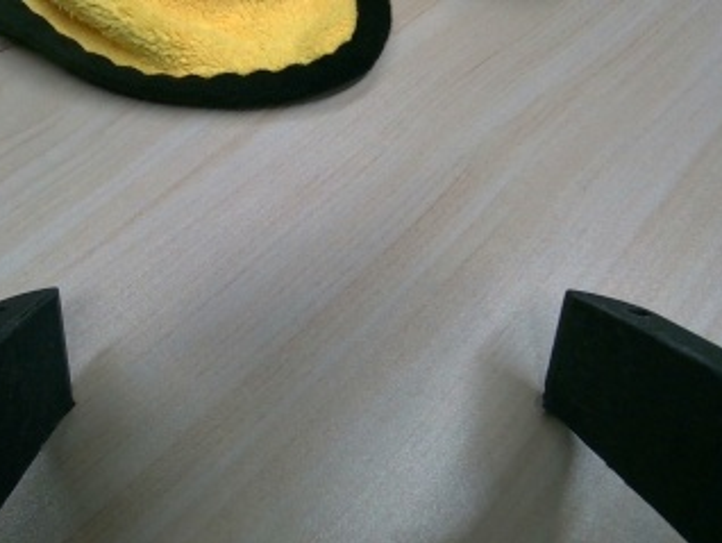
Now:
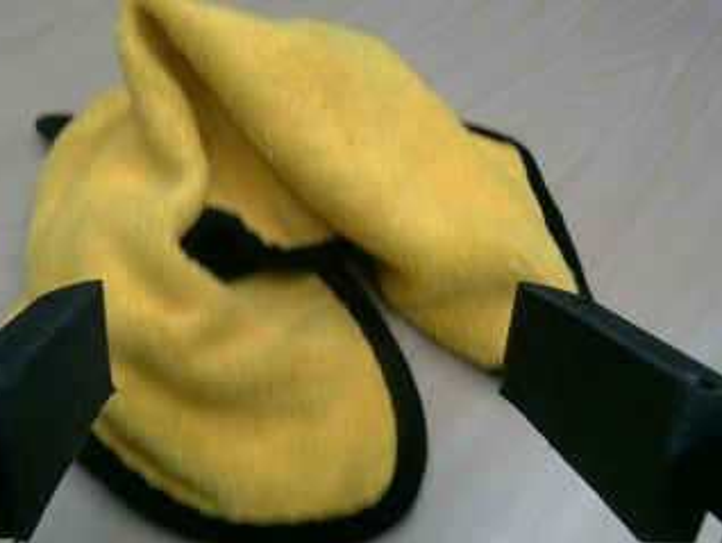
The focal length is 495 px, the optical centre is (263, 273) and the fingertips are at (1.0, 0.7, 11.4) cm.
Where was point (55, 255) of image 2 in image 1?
out of view
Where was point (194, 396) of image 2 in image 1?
out of view
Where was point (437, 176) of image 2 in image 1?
out of view
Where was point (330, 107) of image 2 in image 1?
out of view
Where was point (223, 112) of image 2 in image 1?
out of view
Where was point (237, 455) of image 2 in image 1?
[181, 24]
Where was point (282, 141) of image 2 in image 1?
out of view
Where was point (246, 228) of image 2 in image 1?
out of view
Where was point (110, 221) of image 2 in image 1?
out of view
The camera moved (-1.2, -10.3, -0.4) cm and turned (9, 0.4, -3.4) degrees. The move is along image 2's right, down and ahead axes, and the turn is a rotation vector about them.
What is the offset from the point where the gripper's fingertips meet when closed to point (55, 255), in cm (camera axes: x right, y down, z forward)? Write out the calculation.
Same point in image 1: out of view, so can't triangulate
Estimated depth ≈ 17.1 cm
Right of the camera = (x - centre x) × depth / focal length = (55 - 263) × 17.1 / 495 = -7.2 cm
Down from the camera = (y - centre y) × depth / focal length = (255 - 273) × 17.1 / 495 = -0.6 cm
Offset = (right, down, depth) - fingertips = (-7.2, -0.6, 17.1) - (1.0, 0.7, 11.4) = (-8.2, -1.3, 5.7) cm
Between the fingers? no
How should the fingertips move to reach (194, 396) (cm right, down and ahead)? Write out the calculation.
Same point in image 1: out of view, so can't triangulate
Estimated depth ≈ 15.5 cm
Right of the camera = (x - centre x) × depth / focal length = (194 - 263) × 15.5 / 495 = -2.2 cm
Down from the camera = (y - centre y) × depth / focal length = (396 - 273) × 15.5 / 495 = 3.9 cm
Offset = (right, down, depth) - fingertips = (-2.2, 3.9, 15.5) - (1.0, 0.7, 11.4) = (-3.2, 3.2, 4.1) cm
Between the fingers? no
